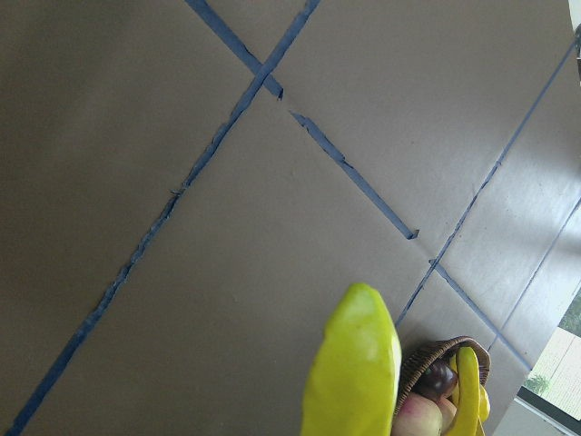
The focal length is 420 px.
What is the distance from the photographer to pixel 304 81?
34.7 centimetres

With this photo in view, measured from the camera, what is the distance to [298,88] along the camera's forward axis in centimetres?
34.5

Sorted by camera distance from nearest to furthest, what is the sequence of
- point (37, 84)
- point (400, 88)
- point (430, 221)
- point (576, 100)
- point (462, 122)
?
point (37, 84) < point (400, 88) < point (462, 122) < point (430, 221) < point (576, 100)

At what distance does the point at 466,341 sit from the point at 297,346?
321 millimetres

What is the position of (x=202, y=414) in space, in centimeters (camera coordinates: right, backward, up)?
(-8.5, -40.6, -18.7)

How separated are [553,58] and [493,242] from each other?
28.5 cm

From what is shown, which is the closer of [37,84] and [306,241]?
[37,84]

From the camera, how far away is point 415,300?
1.949ft

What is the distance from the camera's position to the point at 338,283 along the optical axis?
0.469 metres

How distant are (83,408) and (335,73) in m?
0.337

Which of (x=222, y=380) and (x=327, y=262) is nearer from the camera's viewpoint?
(x=222, y=380)

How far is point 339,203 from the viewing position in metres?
0.426

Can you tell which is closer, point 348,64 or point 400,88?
point 348,64

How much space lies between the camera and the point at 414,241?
1.765 ft

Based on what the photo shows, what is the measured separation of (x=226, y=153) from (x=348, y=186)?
147mm

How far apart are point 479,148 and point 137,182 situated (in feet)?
1.484

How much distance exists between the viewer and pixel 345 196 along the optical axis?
0.427 meters

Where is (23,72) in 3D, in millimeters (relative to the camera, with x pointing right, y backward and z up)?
(-145, -228, 80)

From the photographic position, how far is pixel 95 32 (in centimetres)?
24.3

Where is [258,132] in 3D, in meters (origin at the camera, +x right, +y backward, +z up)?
(-0.026, -0.335, 0.070)

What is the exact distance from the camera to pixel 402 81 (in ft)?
1.380

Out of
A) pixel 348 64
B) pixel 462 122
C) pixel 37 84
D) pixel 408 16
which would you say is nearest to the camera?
pixel 37 84

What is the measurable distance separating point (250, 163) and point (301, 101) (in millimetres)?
68
